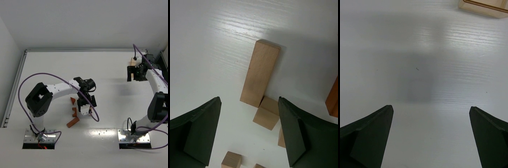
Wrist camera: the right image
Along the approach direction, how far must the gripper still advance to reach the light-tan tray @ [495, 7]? Approx. 4.1 inches
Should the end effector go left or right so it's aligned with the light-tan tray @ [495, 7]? Right
